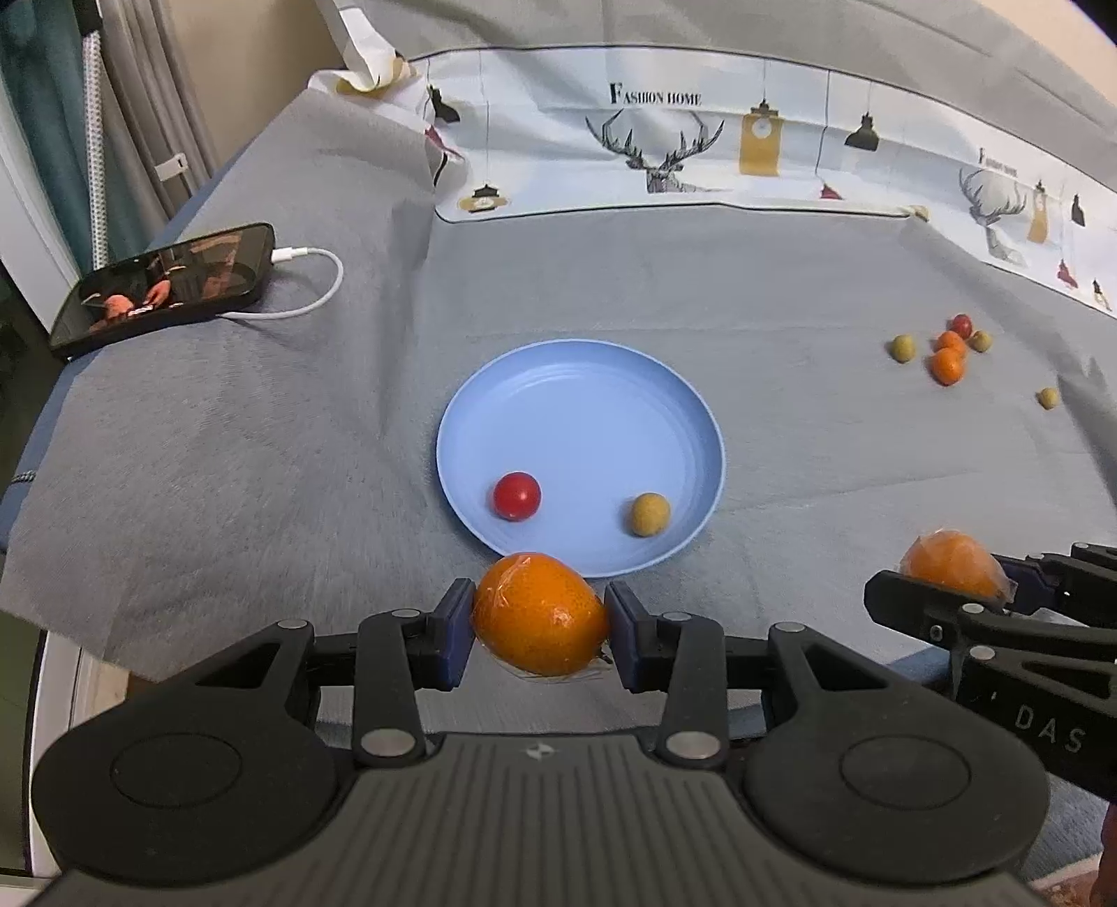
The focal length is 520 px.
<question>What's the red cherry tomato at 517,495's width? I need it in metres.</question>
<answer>It measures about 0.031 meters.</answer>
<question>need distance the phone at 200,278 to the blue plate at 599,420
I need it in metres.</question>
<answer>Straight line: 0.297 meters.</answer>
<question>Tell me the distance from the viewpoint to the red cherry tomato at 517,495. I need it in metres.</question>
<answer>Looks like 0.333 meters.</answer>
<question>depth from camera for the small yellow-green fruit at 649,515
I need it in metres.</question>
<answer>Close to 0.332 meters.</answer>
